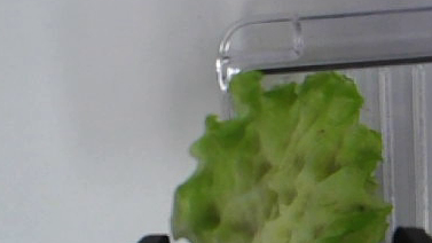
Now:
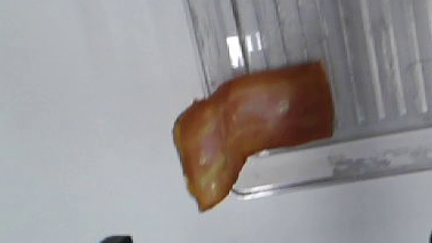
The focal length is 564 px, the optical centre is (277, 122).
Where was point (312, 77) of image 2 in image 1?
out of view
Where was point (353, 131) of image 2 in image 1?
out of view
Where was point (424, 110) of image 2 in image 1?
out of view
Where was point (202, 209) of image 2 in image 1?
out of view
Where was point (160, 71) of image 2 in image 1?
out of view
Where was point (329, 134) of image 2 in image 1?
out of view
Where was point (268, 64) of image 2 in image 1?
out of view
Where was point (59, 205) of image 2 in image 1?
out of view
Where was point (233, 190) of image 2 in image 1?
out of view
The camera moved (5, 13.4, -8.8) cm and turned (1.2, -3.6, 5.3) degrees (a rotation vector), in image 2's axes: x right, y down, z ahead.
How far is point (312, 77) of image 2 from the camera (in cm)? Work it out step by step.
Same point in image 1: out of view, so can't triangulate
Depth by eye ≈ 29.3 cm
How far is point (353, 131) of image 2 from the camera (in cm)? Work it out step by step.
Same point in image 1: out of view, so can't triangulate
Depth by eye ≈ 30.3 cm
